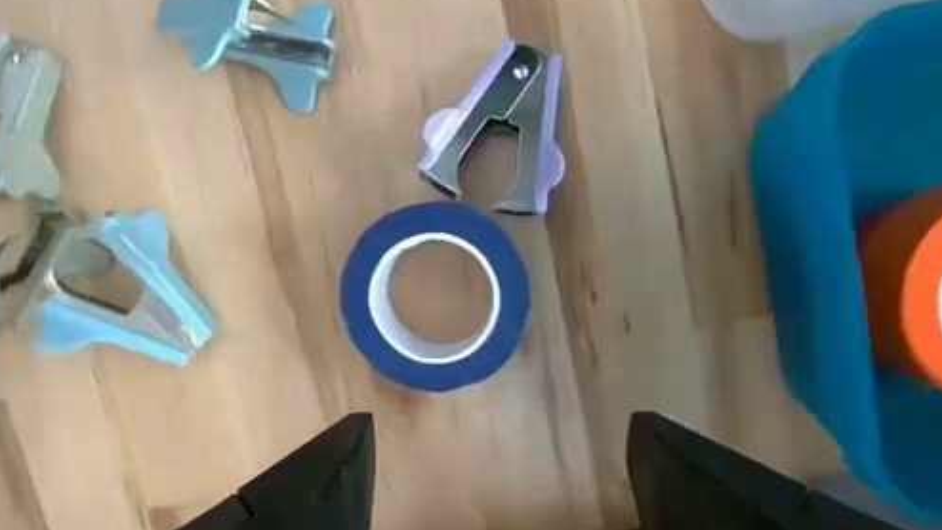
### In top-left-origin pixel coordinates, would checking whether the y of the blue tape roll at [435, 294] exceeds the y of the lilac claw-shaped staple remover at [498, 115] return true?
Yes.

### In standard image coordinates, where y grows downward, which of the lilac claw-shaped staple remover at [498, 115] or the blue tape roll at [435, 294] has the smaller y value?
The lilac claw-shaped staple remover.

